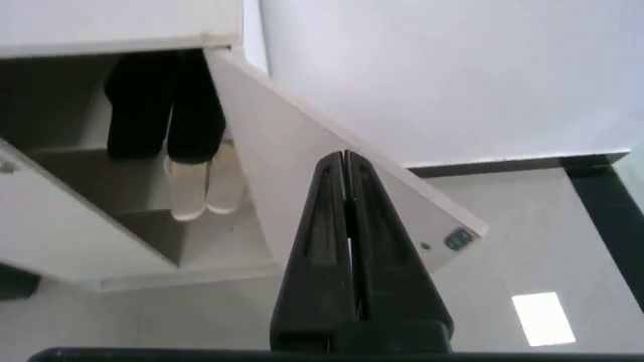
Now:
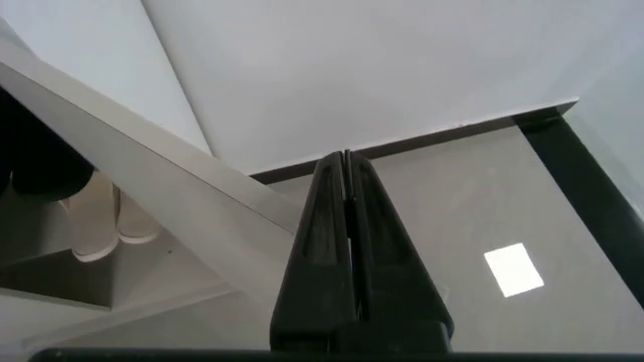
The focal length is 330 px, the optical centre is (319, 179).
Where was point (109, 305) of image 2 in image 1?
[178, 264]
